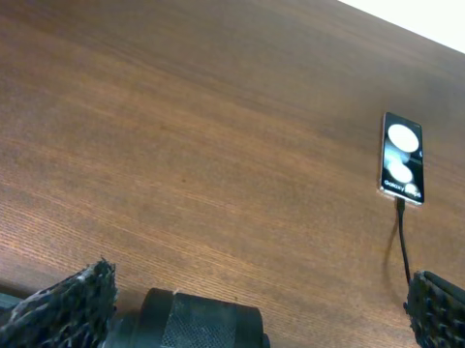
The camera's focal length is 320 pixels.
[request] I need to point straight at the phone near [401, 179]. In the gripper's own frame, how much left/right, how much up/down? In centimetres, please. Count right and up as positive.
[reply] 20.0, -14.1
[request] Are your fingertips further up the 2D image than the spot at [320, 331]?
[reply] yes
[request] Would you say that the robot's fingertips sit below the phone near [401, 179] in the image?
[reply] yes
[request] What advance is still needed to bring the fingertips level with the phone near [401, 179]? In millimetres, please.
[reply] 348
